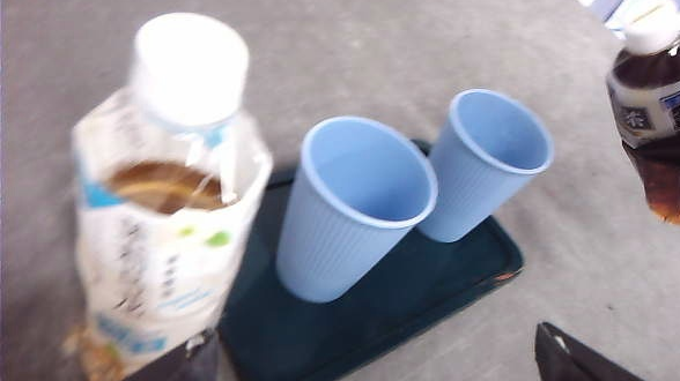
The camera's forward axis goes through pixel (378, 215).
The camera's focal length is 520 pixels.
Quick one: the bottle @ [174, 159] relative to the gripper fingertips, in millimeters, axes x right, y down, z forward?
[-66, -47, 44]
